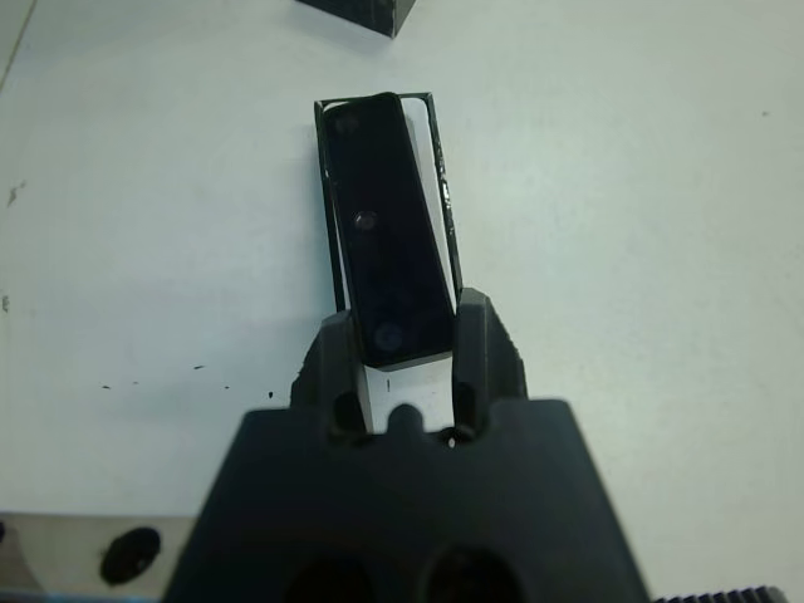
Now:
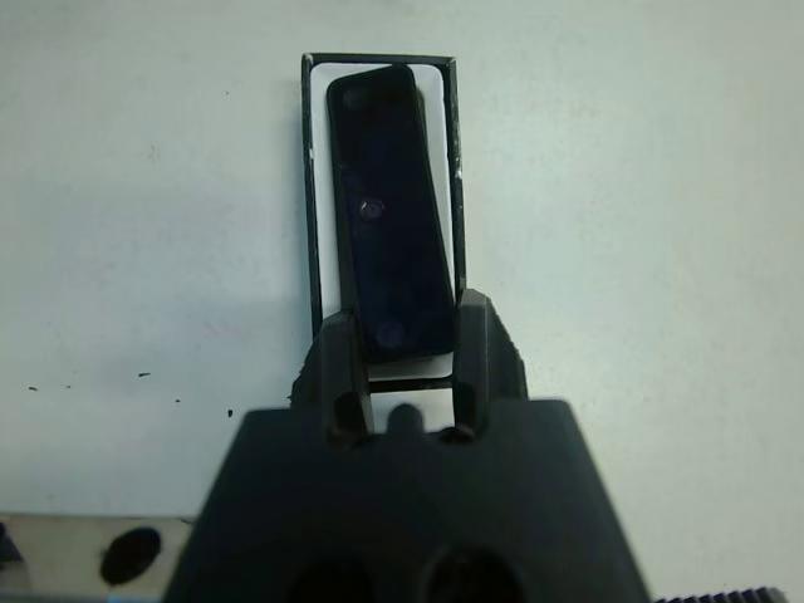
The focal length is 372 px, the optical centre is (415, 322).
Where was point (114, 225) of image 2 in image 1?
[175, 249]
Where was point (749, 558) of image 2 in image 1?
[775, 497]
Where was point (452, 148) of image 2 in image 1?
[438, 159]
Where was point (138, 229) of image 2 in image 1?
[194, 250]
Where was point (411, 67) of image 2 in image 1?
[399, 98]
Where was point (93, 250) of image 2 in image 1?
[159, 270]
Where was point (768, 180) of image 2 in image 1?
[717, 153]
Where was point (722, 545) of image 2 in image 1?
[745, 486]
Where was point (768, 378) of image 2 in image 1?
[754, 323]
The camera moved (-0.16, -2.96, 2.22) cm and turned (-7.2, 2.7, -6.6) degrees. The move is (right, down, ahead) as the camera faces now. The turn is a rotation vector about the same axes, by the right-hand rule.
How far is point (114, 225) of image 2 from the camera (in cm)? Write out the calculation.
In image 1: (175, 249)
Lens distortion: small
Without the rotation = (175, 249) rotated by (7.2, -2.7, 6.6) degrees = (153, 165)
Disparity in y = 165 − 225 = -60 px
Pixels from centre = 165 − 322 = -157 px
Depth = (focal length × move down − pixels from centre × move ahead) / disparity = (372 × (-2.96) − (-157) × 2.22) / (-60) = (-1101.12 − (-348.54)) / (-60) = -752.58 / (-60) = 12.5 cm
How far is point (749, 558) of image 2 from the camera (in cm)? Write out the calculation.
In image 1: (775, 497)
Lens distortion: too large to triangulate
Depth ≈ 16.4 cm
